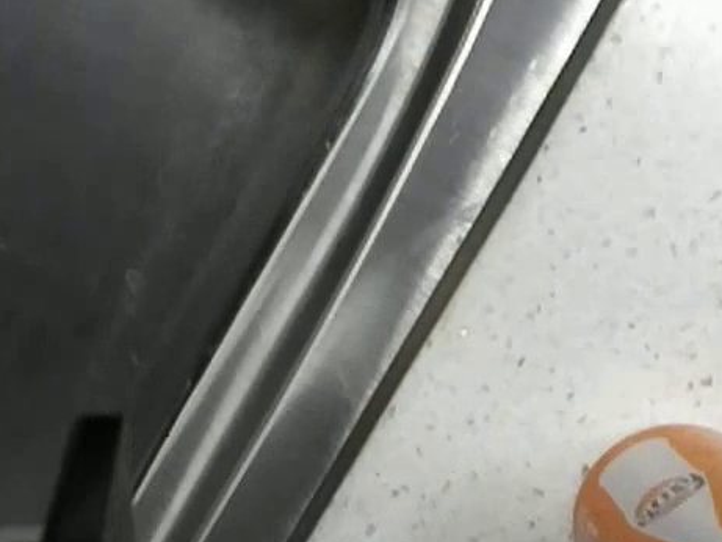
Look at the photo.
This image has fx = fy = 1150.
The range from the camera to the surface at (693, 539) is 279 mm.
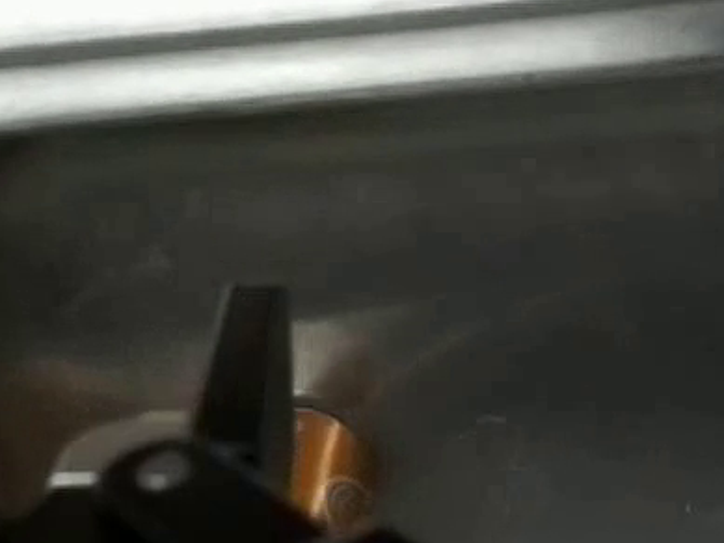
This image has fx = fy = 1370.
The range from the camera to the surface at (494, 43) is 324 mm.
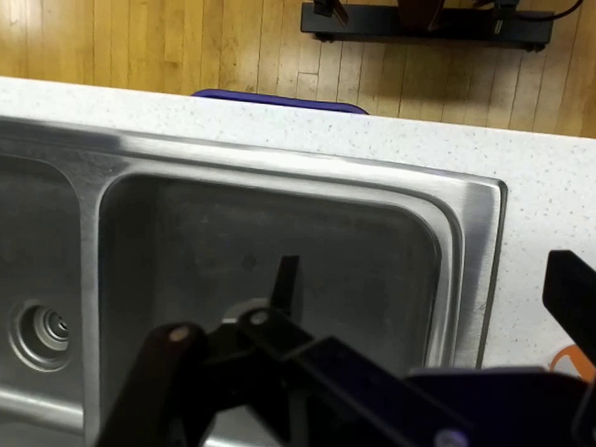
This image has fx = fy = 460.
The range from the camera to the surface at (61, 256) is 672 mm.
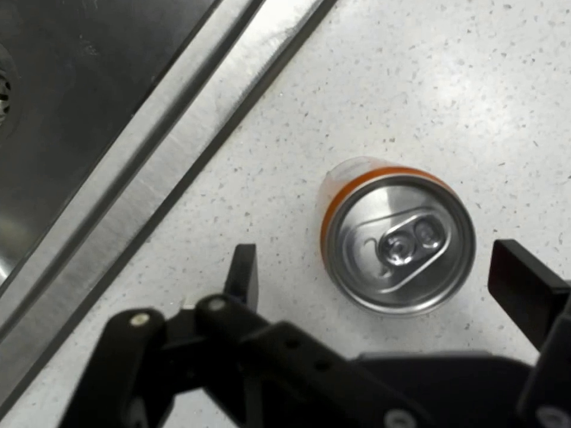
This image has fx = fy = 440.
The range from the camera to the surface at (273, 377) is 88 mm.
